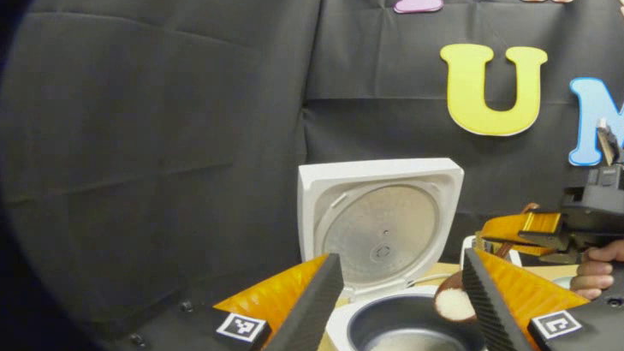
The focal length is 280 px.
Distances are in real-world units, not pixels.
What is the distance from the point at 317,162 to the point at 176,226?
0.557m

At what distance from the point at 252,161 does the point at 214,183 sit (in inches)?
6.04

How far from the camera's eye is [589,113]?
0.477 meters

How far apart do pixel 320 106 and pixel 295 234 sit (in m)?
0.546

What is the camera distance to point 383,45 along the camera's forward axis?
83.1 cm

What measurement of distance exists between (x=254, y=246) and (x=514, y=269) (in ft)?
2.859

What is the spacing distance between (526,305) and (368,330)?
1.449 ft

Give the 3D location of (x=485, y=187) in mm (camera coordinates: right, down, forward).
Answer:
(527, 59, 719)

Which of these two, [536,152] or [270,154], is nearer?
[536,152]

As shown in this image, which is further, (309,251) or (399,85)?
(399,85)

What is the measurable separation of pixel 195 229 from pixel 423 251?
61.6 cm

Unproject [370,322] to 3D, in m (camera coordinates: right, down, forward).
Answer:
(0.078, 0.304, 0.423)

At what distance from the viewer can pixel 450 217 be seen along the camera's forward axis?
0.406 metres

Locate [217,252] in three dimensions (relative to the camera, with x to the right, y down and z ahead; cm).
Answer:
(-30.8, 27.4, 79.4)

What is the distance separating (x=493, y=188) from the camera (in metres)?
0.706

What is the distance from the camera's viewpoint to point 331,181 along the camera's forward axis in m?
0.297

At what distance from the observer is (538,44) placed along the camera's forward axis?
535 mm

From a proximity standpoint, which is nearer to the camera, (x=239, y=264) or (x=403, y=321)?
(x=403, y=321)

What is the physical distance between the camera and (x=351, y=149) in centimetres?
92.8

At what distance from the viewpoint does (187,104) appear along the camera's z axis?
68.0cm

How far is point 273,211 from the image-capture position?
3.078ft
